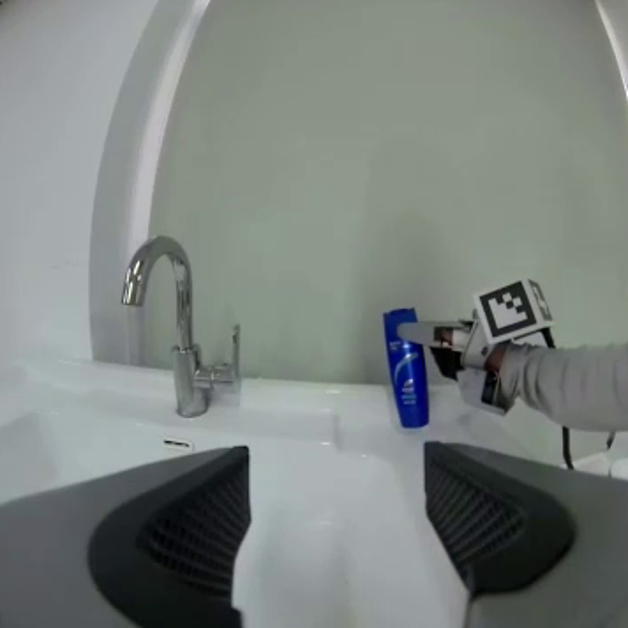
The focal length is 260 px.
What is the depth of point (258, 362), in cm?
56.9
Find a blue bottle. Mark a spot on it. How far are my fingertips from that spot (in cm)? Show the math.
Where the fingertips would meet: at (355, 441), depth ~ 11.0 cm
Blue bottle: at (406, 355), depth ~ 36.0 cm
Ahead = object depth - fingertip depth = 36.0 - 11.0 = 25.0 cm
Right of the fingertips ~ 8.9 cm
Down from the fingertips ~ -0.4 cm
Total distance = sqrt(ahead**2 + right**2 + down**2) = sqrt(25.0**2 + 8.9**2 + (-0.4)**2) = 26.5 cm
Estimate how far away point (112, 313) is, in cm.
46.2
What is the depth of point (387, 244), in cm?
54.2
